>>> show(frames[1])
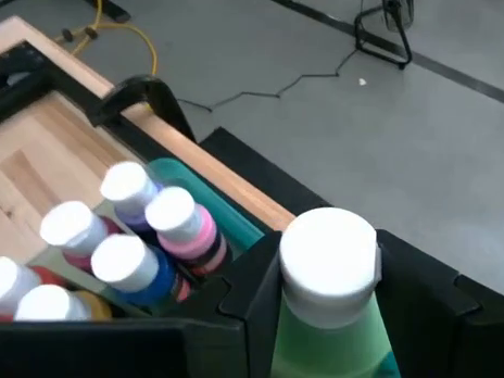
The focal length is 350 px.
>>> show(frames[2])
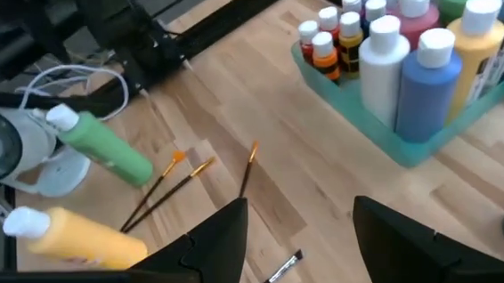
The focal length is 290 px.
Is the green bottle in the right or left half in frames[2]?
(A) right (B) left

B

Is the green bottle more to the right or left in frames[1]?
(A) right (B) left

A

